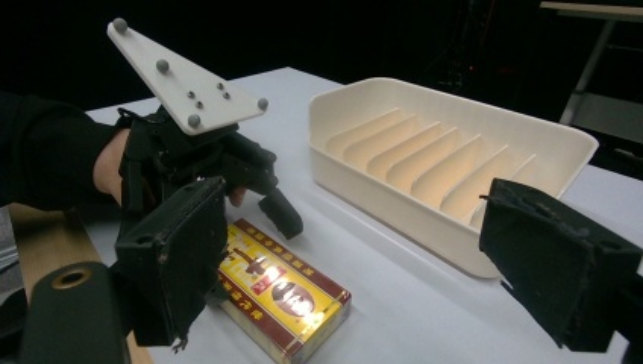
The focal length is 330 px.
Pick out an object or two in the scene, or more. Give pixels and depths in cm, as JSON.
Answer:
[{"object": "box", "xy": [284, 299], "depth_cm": 21.8}]

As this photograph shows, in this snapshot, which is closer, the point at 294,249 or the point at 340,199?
the point at 294,249

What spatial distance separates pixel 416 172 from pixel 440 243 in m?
0.074

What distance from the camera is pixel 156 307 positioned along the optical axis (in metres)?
0.064

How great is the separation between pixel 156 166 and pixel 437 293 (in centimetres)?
22.2

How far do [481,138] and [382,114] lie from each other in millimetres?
121

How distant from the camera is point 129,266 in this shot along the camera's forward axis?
6.1cm

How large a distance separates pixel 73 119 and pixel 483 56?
7.288 ft

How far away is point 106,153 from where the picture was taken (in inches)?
10.21

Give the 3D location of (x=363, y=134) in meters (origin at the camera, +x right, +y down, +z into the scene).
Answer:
(0.046, -0.052, 0.361)

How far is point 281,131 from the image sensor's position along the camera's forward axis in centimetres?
48.8

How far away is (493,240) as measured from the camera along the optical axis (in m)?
0.090

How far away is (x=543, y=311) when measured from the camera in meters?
0.074

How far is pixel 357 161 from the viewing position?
33.0 centimetres

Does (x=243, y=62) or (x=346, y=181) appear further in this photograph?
(x=243, y=62)

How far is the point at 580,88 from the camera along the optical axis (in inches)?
55.78

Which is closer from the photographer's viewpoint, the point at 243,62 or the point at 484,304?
the point at 484,304

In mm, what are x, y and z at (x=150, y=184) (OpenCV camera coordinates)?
(-113, 2, 218)
